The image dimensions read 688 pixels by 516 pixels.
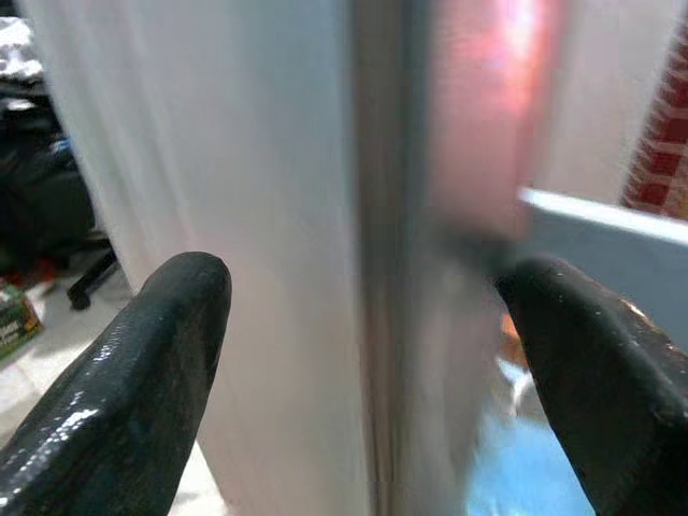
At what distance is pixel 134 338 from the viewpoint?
0.062m

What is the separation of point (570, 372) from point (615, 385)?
12 millimetres

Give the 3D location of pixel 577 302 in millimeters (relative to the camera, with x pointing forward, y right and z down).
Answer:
(76, 41, 8)

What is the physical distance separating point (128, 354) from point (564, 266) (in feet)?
0.280

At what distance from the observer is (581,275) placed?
0.282 feet

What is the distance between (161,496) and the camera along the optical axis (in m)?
0.062

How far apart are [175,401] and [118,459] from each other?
0.013 meters

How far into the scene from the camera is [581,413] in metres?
0.072

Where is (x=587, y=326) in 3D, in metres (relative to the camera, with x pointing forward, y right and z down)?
(0.071, 0.041, 0.012)

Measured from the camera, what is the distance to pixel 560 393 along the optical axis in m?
0.078

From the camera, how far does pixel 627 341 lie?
0.064 meters

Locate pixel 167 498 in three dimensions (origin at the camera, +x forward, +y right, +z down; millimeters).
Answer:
(64, -27, 36)

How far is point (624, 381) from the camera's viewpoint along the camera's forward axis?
62 mm

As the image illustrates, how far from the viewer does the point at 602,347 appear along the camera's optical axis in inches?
2.65

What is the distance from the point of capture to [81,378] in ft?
0.183

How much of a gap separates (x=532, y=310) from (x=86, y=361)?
0.081 m
